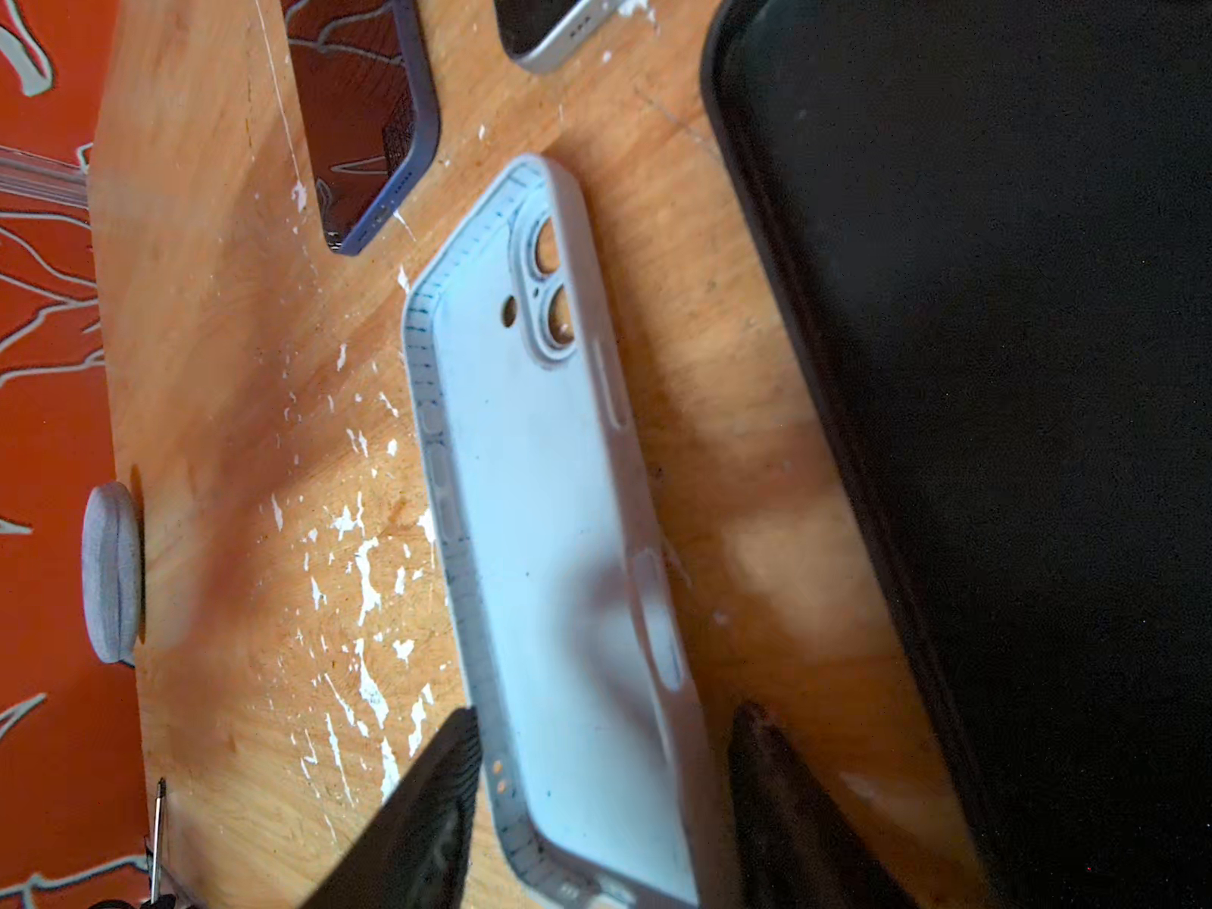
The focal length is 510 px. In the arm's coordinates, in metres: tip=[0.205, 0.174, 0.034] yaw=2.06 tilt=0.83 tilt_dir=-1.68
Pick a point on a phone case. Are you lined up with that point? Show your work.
Phone case: pixel (601, 781)
Going straight down, the gripper lands at: (646, 700)
Error right in the image ≈ -0.012 m
Error up in the image ≈ -0.022 m
Image right, in the arm's axes = (cos(yaw), sin(yaw)) = (cos(2.06), sin(2.06)) = (-0.470, 0.883)
Image up, in the arm's axes = (-sin(yaw), cos(yaw)) = (-0.883, -0.470)
Move = error right × image right + error up × image up = -0.012 × (-0.470, 0.883) + (-0.022) × (-0.883, -0.470) = (0.025, 0.000) m
Target = tip + move = (0.205, 0.174) + (0.025, 0.000) = (0.230, 0.174) m
Length of the move = √(0.025² + 0.000²) = 0.025 m
Lined up (within 0.02 m)? 0.025 ≥ 0.02, so no
